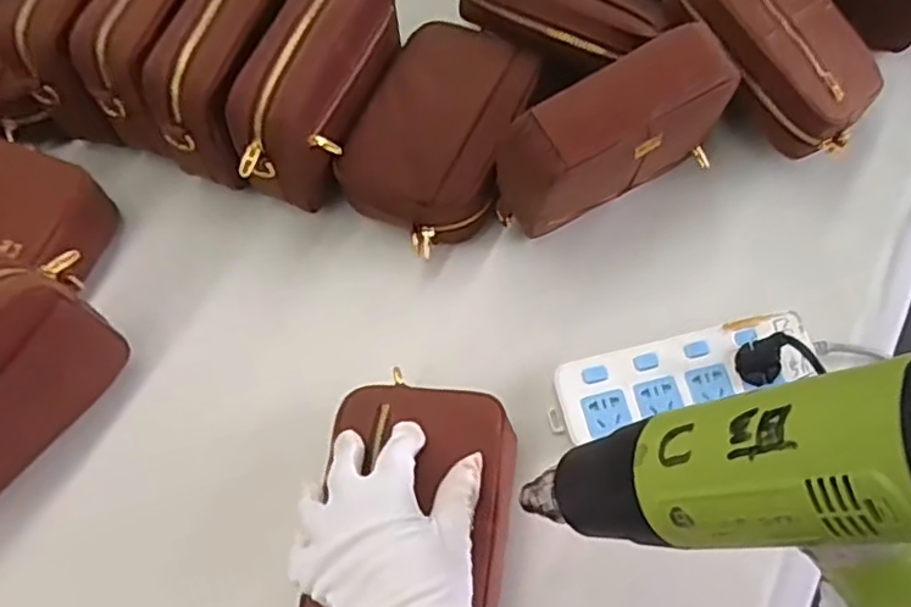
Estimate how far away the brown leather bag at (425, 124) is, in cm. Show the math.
Edge pixels: (531, 54), (418, 254)
Physical span: about 19.8 cm
Span in pixels = sqrt((531 - 418)^2 + (254 - 54)^2) = 230 px
Focal length: about 720 px
Depth = focal length * physical span / span in pixels = 720 * 19.8 / 230 = 62.0 cm
